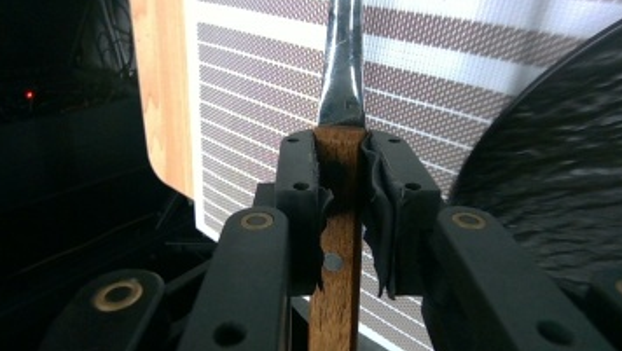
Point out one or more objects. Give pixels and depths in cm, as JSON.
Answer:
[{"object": "striped placemat", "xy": [259, 100], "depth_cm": 22.4}]

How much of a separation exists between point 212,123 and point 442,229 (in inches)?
8.42

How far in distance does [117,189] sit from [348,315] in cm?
138.0

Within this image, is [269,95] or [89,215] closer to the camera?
[269,95]

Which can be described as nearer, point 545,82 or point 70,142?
point 545,82

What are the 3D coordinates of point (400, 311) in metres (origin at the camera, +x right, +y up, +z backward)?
(0.049, -0.075, -0.207)

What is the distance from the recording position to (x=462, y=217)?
76mm

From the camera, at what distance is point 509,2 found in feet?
0.433

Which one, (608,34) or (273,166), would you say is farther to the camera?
(273,166)

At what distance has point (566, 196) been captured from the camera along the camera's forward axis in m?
0.127

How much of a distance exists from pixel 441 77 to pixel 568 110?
2.04 inches

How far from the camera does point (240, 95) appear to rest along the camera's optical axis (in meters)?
0.233

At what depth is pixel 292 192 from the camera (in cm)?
8.0

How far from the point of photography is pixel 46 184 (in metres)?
1.144

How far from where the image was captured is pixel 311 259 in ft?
0.267

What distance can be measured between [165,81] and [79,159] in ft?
3.640

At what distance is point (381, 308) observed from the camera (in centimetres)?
21.5

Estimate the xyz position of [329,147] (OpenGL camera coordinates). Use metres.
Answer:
(0.005, 0.007, -0.098)
